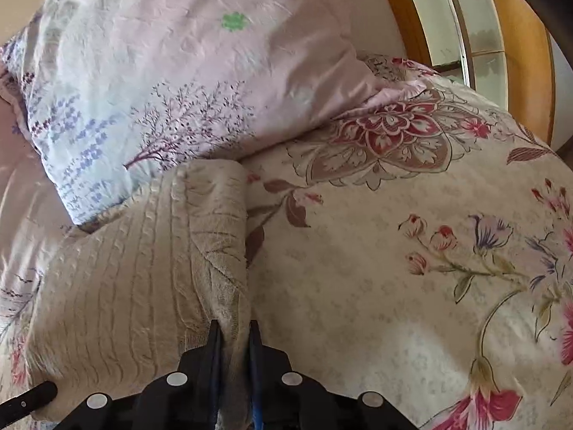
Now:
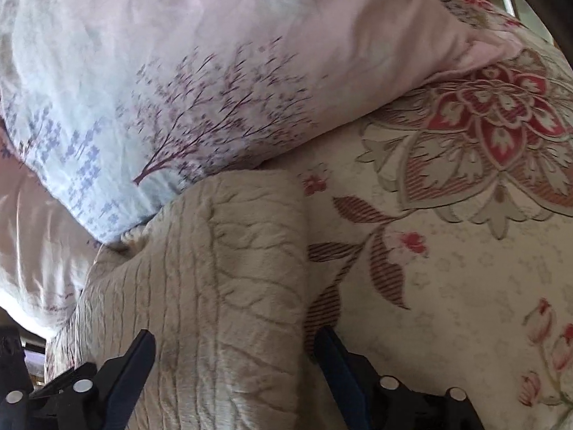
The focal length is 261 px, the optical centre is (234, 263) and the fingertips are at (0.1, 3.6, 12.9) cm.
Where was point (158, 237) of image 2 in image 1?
[137, 203]
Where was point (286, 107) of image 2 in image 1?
[240, 124]
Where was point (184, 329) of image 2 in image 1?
[159, 240]
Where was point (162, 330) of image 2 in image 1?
[137, 248]
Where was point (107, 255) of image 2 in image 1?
[79, 232]
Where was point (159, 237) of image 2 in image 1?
[139, 202]
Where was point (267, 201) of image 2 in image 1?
[223, 170]
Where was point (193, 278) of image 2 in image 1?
[169, 210]
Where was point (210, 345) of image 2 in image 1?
[183, 238]
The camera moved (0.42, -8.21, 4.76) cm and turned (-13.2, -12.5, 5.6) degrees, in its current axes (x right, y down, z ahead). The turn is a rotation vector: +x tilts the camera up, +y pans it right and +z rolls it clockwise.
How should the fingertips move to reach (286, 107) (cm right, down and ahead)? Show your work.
Match in image 1: (240, 124)
Lens distortion: large, but it mostly cancels out here
Without the rotation = (240, 124) rotated by (13.2, 12.5, -5.6) degrees = (285, 26)
Shift in y = 26 - 107 = -81 px
Pixels from centre = 26 - 263 = -237 px
Depth = (focal length * move down - pixels from centre * move ahead) / shift = (261 * (-8.21) - (-237) * 4.76) / (-81) = (-2142.81 - (-1128.12)) / (-81) = -1014.69 / (-81) = 12.5 cm
Right of the camera ≈ 2.9 cm
Down from the camera ≈ -8.7 cm
Offset = (right, down, depth) - fingertips = (2.9, -8.7, 12.5) - (0.1, 3.6, 12.9) = (2.8, -12.3, -0.4) cm
If I closed now, would that point be between the fingertips? no
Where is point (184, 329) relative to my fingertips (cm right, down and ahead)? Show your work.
Match in image 1: (159, 240)
Lens distortion: small
Without the rotation = (159, 240) rotated by (13.2, 12.5, -5.6) degrees = (211, 184)
Shift in y = 184 - 329 = -145 px
Pixels from centre = 184 - 263 = -79 px
Depth = (focal length * move down - pixels from centre * move ahead) / shift = (261 * (-8.21) - (-79) * 4.76) / (-145) = (-2142.81 - (-376.04)) / (-145) = -1766.77 / (-145) = 12.2 cm
Right of the camera ≈ -2.4 cm
Down from the camera ≈ 3.2 cm
Offset = (right, down, depth) - fingertips = (-2.4, 3.2, 12.2) - (0.1, 3.6, 12.9) = (-2.5, -0.4, -0.7) cm
If I closed now, would that point be between the fingertips? maybe
